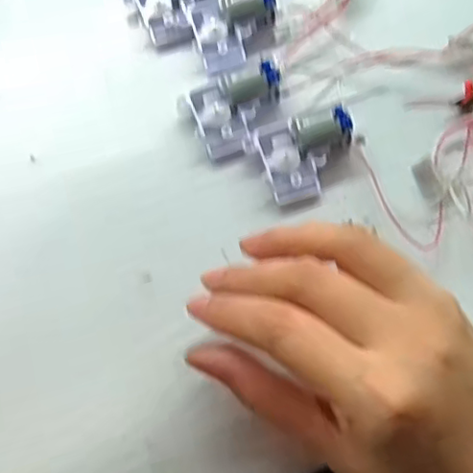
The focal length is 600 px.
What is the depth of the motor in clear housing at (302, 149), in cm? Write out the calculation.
Endpoints: (255, 149), (353, 121)
Physical span ≈ 4.8 cm
Span in pixels = √((353 - 255)² + (149 - 121)²) = 102 px
Depth = focal length · physical span / span in pixels = 600 · 4.8 / 102 = 28.2 cm
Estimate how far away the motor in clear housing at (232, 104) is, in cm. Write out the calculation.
Endpoints: (186, 110), (279, 68)
Physical span ≈ 5.0 cm
Span in pixels = √((279 - 186)² + (110 - 68)²) = 102 px
Depth = focal length · physical span / span in pixels = 600 · 5.0 / 102 = 29.4 cm
